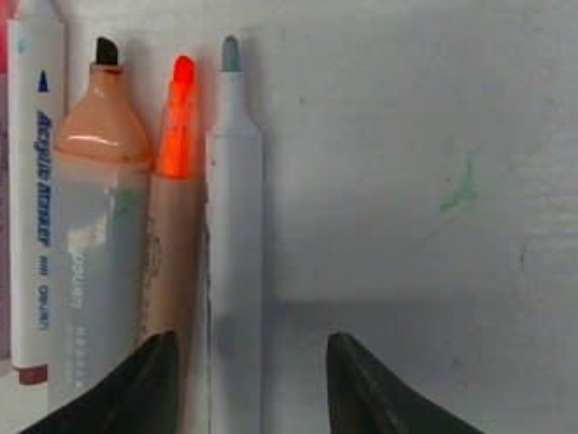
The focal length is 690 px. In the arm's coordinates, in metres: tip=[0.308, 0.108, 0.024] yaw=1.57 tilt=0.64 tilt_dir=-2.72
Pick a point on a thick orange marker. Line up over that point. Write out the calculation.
Thick orange marker: at (100, 224)
Going straight down, the gripper lands at: (268, 294)
Gap right in the picture: about -0.037 m
Gap up in the picture: about 0.016 m
Picture right, in the arm's axes = (cos(yaw), sin(yaw)) = (cos(1.57), sin(1.57)) = (0.001, 1.000)
Picture up, in the arm's axes = (-sin(yaw), cos(yaw)) = (-1.000, 0.001)
Move = gap right * picture right + gap up * picture up = -0.037 * (0.001, 1.000) + 0.016 * (-1.000, 0.001) = (-0.016, -0.037) m
Target = tip + move = (0.308, 0.108) + (-0.016, -0.037) = (0.292, 0.071) m
Distance to move = sqrt((-0.016)^2 + (-0.037)^2) = 0.040 m
Lined up before moving (within 0.02 m)? 0.040 >= 0.02, so no
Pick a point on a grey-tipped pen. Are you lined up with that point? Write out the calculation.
Grey-tipped pen: at (235, 275)
Going straight down, the gripper lands at: (268, 294)
Gap right in the picture: about -0.007 m
Gap up in the picture: about 0.004 m
Picture right, in the arm's axes = (cos(yaw), sin(yaw)) = (cos(1.57), sin(1.57)) = (0.001, 1.000)
Picture up, in the arm's axes = (-sin(yaw), cos(yaw)) = (-1.000, 0.001)
Move = gap right * picture right + gap up * picture up = -0.007 * (0.001, 1.000) + 0.004 * (-1.000, 0.001) = (-0.004, -0.007) m
Target = tip + move = (0.308, 0.108) + (-0.004, -0.007) = (0.304, 0.101) m
Distance to move = sqrt((-0.004)^2 + (-0.007)^2) = 0.008 m
Lined up (within 0.02 m)? 0.008 < 0.02, so yes
